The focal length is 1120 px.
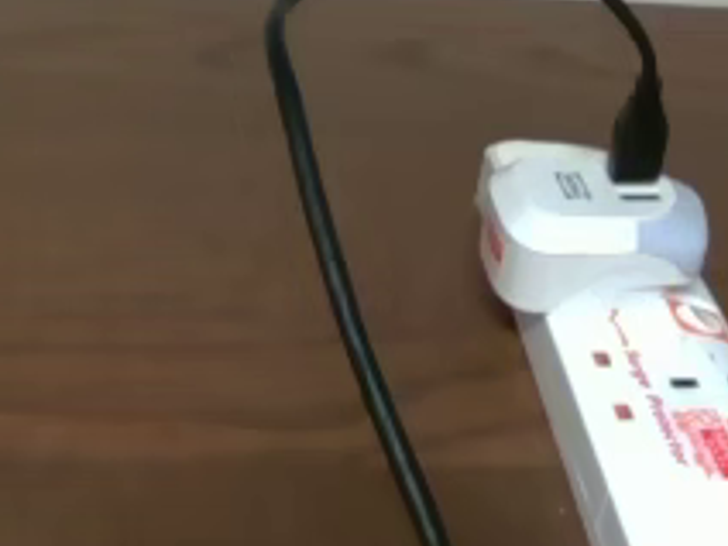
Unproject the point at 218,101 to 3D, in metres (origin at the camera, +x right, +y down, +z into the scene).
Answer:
(-0.066, -0.079, 0.505)

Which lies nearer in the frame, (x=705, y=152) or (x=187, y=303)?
(x=187, y=303)

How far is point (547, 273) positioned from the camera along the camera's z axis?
13.76 inches

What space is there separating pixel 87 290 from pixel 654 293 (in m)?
0.192

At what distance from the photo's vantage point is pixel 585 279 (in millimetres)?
351

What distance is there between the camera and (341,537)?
31.4 centimetres

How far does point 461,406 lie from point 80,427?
11.7cm

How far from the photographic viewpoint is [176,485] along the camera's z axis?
1.064ft

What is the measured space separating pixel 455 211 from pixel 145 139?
0.136 meters

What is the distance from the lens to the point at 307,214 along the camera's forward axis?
426 millimetres

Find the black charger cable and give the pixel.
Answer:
(379, 372)

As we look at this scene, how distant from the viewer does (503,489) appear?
1.088 feet

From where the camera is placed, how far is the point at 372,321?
38.9 cm

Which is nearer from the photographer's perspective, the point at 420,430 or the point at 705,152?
the point at 420,430

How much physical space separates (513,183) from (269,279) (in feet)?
0.325

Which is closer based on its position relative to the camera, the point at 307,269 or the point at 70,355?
the point at 70,355

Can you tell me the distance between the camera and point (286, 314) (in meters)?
0.388

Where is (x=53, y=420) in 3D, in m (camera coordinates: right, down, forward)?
(-0.092, 0.043, 0.340)
